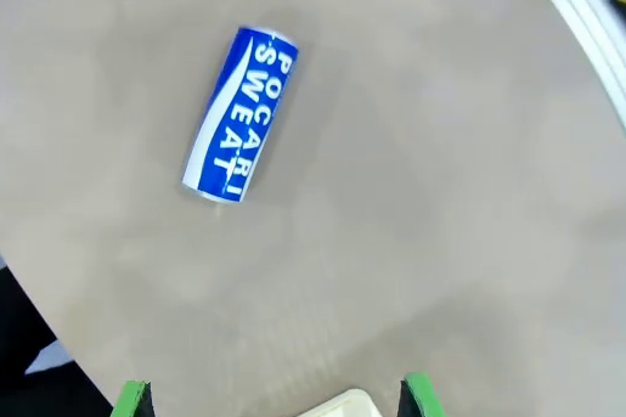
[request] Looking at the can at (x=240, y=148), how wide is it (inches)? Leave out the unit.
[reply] 2.0
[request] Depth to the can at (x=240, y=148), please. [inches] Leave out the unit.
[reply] 12.4
